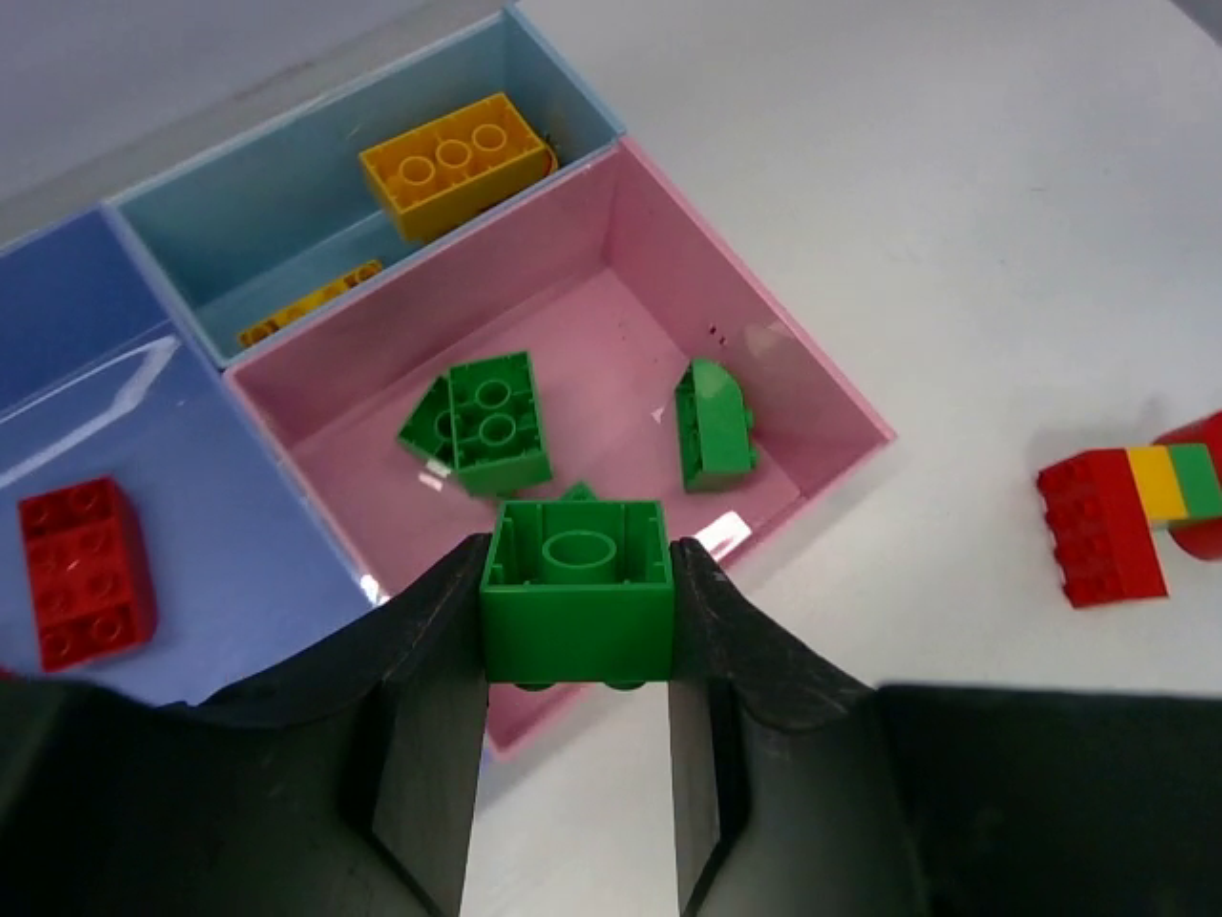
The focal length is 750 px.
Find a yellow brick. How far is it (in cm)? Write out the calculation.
Position in the image: (1152, 467)
Opposite edges: (1146, 447), (1169, 520)
Span in pixels = sqrt((1169 - 1146)^2 + (520 - 447)^2) = 77 px
Actual span ≈ 3.1 cm
Depth = focal length * actual span / span in pixels = 750 * 3.1 / 77 = 30.2 cm
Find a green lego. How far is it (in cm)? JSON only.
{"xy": [579, 581], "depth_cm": 13.0}
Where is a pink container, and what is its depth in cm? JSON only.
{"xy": [600, 276], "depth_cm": 33.7}
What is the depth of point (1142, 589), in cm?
29.4
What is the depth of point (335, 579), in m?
0.285
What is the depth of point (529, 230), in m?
0.281
